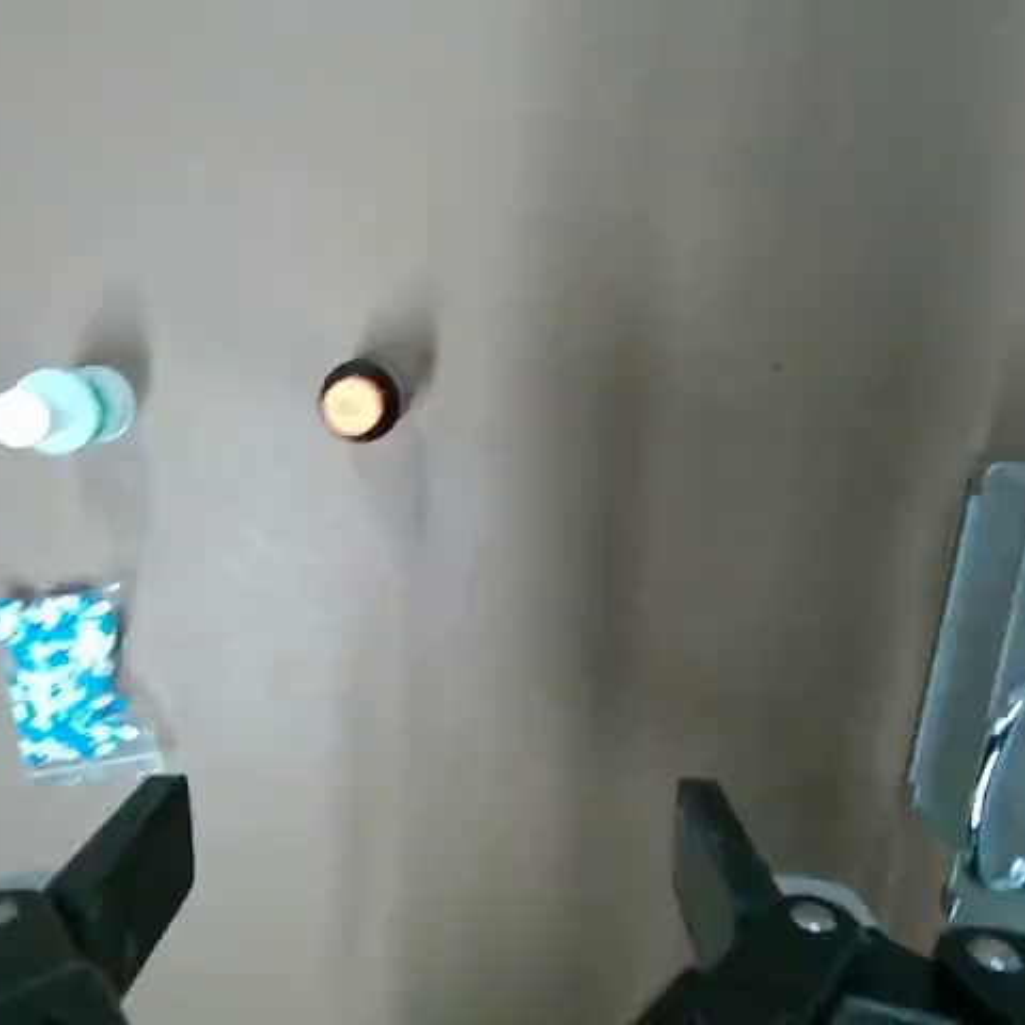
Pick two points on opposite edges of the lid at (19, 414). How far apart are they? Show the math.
Physical size ≈ 2.9 cm
Endpoints: (19, 389), (19, 447)
Apparent size = 447 - 389 = 58 px
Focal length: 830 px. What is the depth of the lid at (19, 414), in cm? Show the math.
Distance = focal length · physical size / apparent size = 830 · 2.9 / 58 = 41.5 cm
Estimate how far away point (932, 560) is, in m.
0.545
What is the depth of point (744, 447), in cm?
52.7
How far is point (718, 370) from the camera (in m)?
0.517
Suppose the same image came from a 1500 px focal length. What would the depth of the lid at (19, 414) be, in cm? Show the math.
Distance = focal length · physical size / apparent size = 1500 · 2.9 / 58 = 75.0 cm
